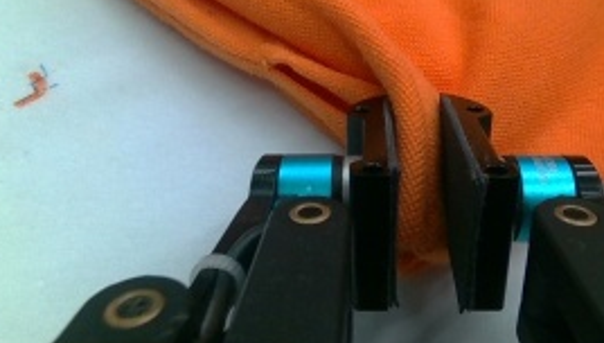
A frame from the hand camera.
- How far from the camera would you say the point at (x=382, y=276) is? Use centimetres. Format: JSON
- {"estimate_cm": 8.0}
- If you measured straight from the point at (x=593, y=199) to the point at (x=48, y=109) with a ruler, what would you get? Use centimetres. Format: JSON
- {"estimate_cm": 12.2}
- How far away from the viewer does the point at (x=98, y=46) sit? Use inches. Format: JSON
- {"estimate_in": 5.5}
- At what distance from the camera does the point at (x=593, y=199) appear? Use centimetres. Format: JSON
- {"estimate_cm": 7.1}
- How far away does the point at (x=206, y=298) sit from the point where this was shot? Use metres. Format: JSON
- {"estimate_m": 0.065}
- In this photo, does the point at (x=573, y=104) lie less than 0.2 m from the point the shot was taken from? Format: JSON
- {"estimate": true}
